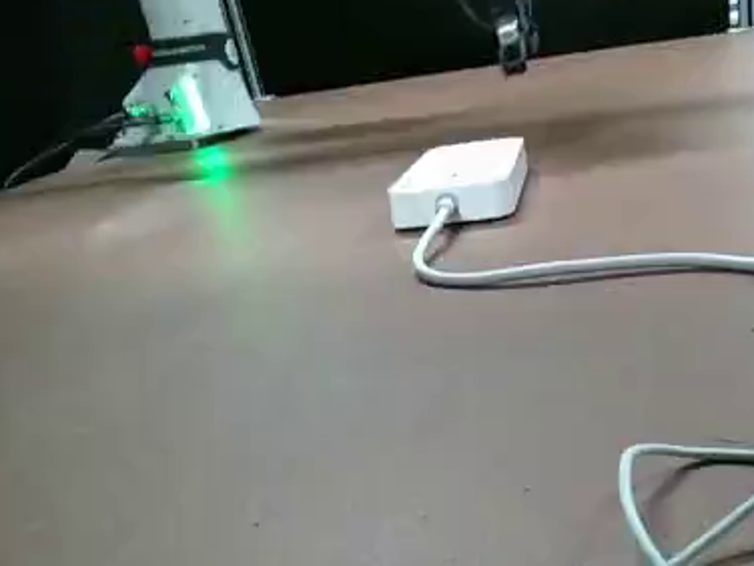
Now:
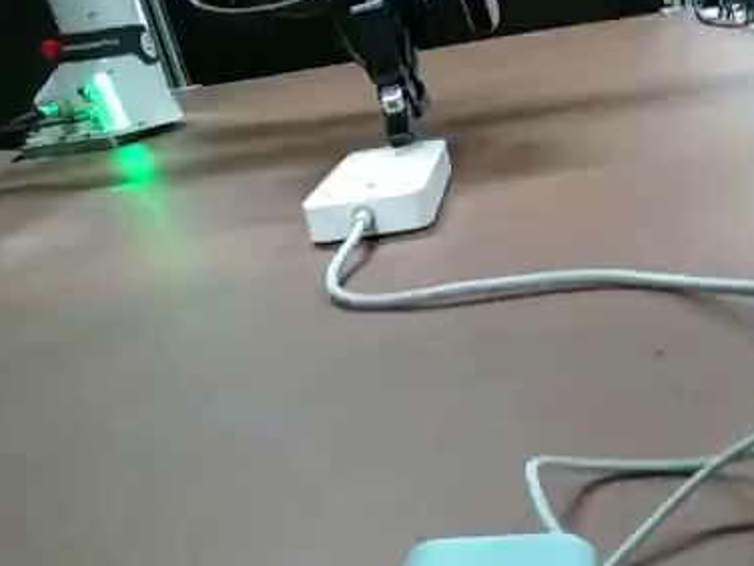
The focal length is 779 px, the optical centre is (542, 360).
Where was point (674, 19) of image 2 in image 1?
[744, 37]
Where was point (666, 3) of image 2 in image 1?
[733, 24]
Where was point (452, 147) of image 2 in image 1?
[529, 146]
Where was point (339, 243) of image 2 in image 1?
[423, 229]
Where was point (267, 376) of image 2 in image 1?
[359, 343]
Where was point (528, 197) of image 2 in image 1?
[608, 192]
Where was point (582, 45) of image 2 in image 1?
[651, 60]
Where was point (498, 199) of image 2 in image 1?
[578, 193]
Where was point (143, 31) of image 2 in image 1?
[228, 39]
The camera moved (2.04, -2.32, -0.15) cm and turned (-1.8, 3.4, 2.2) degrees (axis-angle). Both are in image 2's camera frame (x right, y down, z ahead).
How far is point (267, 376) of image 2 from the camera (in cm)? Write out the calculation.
Same point in image 1: (359, 343)
Lens distortion: small
Corrected for the turn = (359, 343) rotated by (1.8, -3.4, -2.2) degrees = (308, 326)
Disparity in y = 326 - 376 = -50 px
Pixels from centre = 326 - 360 = -34 px
Depth = (focal length × move down - pixels from centre × move ahead) / disparity = (779 × (-2.32) - (-34) × (-0.15)) / (-50) = (-1807.28 - 5.1) / (-50) = -1812.38 / (-50) = 36.2 cm
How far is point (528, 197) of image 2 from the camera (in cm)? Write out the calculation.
Same point in image 1: (608, 192)
Lens distortion: small
Corrected for the turn = (608, 192) rotated by (1.8, -3.4, -2.2) degrees = (555, 165)
Disparity in y = 165 - 197 = -32 px
Pixels from centre = 165 - 360 = -195 px
Depth = (focal length × move down - pixels from centre × move ahead) / disparity = (779 × (-2.32) - (-195) × (-0.15)) / (-32) = (-1807.28 - 29.25) / (-32) = -1836.53 / (-32) = 57.4 cm
